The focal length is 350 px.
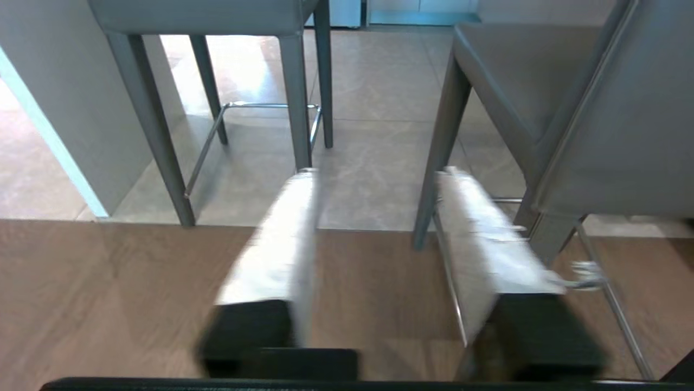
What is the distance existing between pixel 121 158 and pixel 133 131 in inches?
4.29

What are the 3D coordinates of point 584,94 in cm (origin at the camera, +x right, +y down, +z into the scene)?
(16.7, -7.4, 24.7)

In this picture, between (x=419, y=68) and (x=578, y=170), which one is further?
(x=419, y=68)

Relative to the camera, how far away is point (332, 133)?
1357mm

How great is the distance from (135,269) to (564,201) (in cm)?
94.7

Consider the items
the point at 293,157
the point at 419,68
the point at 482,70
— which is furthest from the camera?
the point at 419,68

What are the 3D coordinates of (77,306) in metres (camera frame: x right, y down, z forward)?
(-0.632, 0.247, 0.811)

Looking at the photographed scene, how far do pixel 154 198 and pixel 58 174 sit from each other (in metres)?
0.381

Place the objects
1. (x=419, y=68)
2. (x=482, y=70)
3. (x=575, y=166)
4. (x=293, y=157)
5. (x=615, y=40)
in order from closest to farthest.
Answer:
(x=615, y=40), (x=575, y=166), (x=482, y=70), (x=293, y=157), (x=419, y=68)

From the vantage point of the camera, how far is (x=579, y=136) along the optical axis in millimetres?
262

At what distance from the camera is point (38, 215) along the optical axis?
3.329 ft

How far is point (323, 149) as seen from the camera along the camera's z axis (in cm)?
127.8

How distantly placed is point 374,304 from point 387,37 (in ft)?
5.881

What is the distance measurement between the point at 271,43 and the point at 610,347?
6.751 feet

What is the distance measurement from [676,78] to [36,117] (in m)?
1.090

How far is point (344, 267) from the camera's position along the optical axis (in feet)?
2.954

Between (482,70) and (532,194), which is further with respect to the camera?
(482,70)

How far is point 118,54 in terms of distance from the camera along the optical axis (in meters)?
0.663

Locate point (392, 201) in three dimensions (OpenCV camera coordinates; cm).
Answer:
(13.4, 0.4, 108.3)

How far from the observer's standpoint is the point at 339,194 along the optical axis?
1101mm

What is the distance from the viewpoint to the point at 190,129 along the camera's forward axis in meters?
1.360

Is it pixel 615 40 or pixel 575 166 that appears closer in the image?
pixel 615 40

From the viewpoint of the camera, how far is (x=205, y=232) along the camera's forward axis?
0.975 metres
